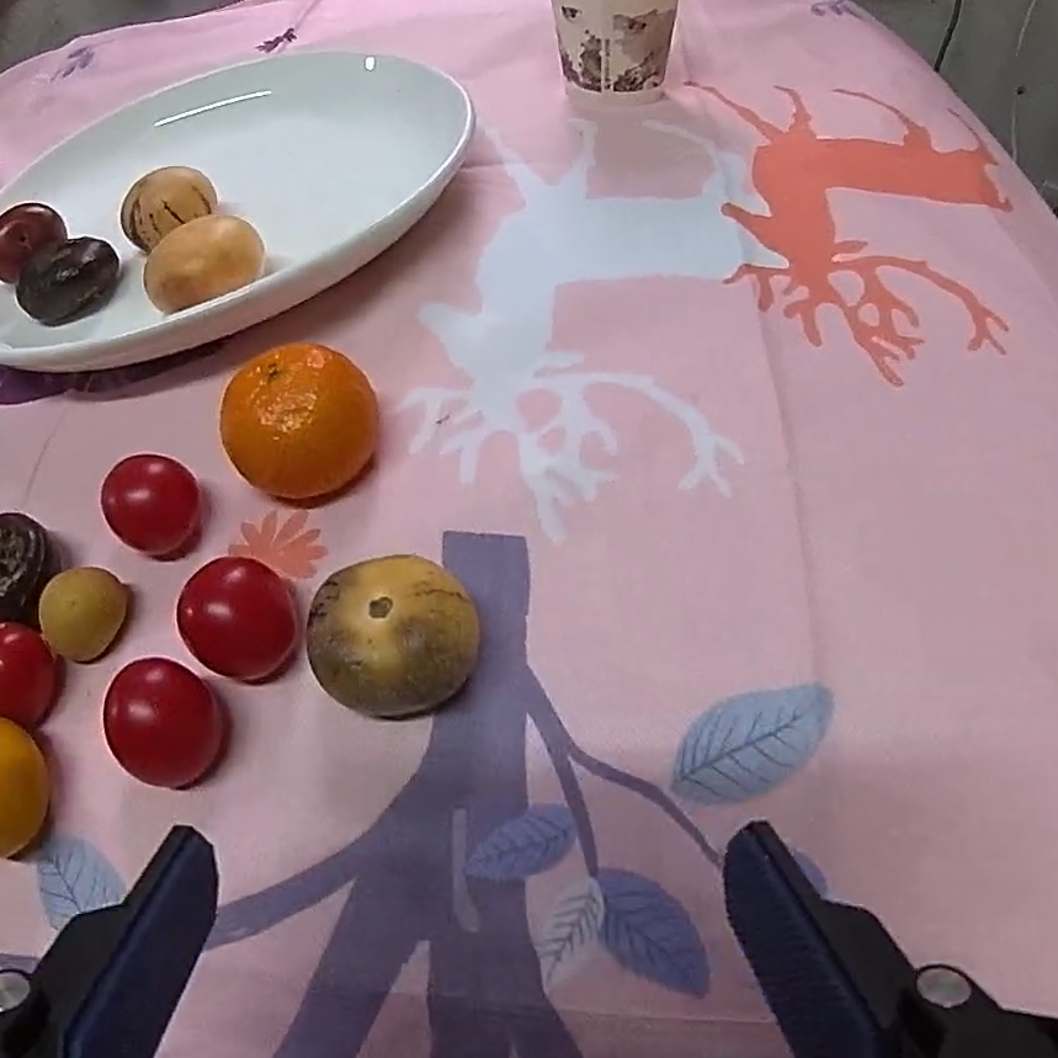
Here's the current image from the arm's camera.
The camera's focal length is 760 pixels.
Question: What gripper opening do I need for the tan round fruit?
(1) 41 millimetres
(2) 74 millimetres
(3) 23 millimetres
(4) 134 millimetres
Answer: 1

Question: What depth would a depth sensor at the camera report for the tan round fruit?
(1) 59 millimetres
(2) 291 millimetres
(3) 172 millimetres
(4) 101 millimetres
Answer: 3

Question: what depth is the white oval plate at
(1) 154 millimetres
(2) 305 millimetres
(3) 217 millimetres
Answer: 2

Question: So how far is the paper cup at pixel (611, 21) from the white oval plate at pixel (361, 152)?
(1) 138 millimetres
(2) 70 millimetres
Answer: 1

